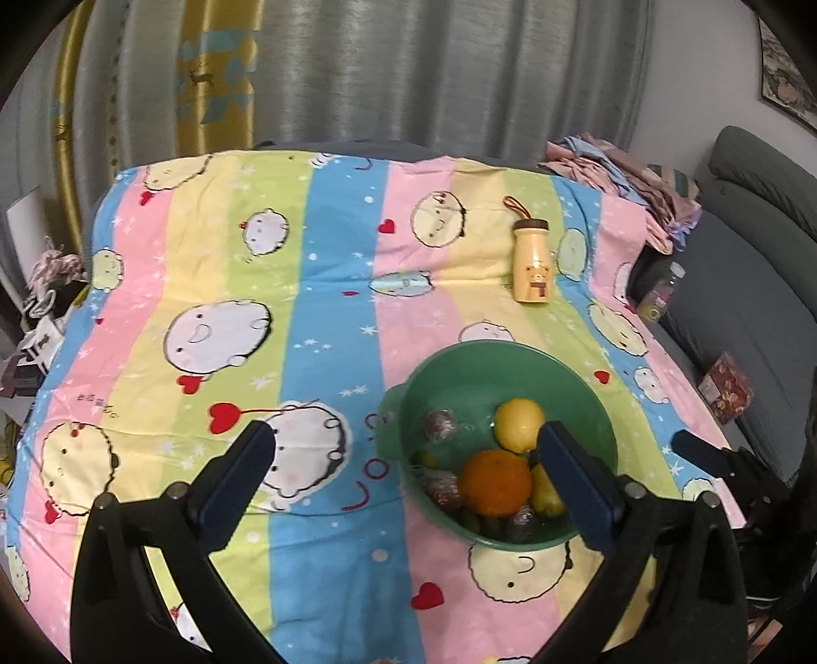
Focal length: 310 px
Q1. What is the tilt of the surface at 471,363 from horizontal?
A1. 75 deg

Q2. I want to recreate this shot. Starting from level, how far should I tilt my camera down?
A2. 41 deg

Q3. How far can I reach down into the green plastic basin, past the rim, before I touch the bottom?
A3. 7 cm

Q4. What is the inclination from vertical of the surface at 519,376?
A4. 16 deg

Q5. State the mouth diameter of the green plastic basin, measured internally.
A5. 20 cm

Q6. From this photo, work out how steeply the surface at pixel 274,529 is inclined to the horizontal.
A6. 0 deg

